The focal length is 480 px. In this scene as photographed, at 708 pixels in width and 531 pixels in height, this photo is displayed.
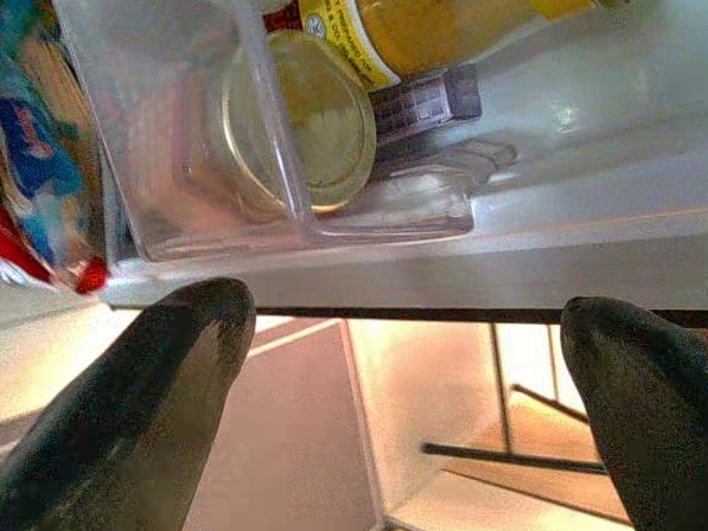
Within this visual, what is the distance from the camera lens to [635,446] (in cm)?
7.6

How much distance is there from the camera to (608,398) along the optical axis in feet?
0.271

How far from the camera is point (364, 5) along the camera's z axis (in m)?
0.160

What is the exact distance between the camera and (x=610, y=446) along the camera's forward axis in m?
0.083

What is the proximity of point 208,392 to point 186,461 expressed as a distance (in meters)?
0.011

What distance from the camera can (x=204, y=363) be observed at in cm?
7.6

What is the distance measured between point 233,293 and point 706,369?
0.076 meters

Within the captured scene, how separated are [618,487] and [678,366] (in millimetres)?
27

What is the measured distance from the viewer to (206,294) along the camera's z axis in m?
0.083

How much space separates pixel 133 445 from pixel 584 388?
0.078m

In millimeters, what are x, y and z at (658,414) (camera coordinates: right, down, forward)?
(45, 22, 69)

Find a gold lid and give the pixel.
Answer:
[298,134]

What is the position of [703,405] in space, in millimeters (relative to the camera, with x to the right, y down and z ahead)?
(46, 18, 61)

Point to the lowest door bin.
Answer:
(293, 200)

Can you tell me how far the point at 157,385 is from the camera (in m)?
0.063

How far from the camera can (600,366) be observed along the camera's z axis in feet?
0.276
